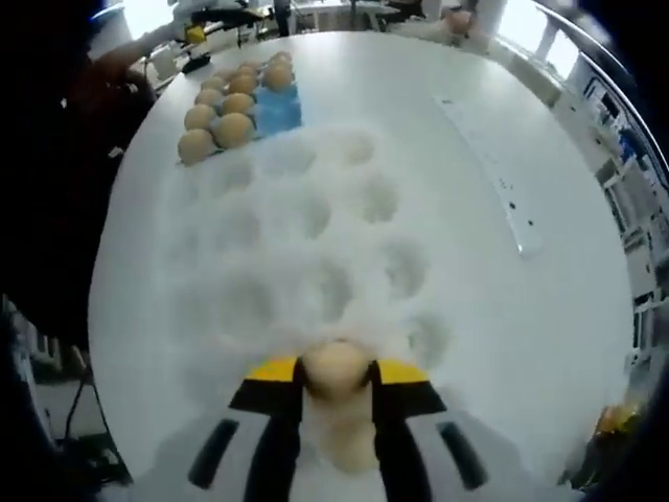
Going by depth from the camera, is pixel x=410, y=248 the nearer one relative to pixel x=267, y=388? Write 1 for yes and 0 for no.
0
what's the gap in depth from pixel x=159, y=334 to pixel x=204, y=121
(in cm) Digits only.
3.9
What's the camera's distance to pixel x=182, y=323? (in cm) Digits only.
13.9
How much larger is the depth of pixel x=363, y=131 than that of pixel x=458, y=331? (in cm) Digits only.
2.9
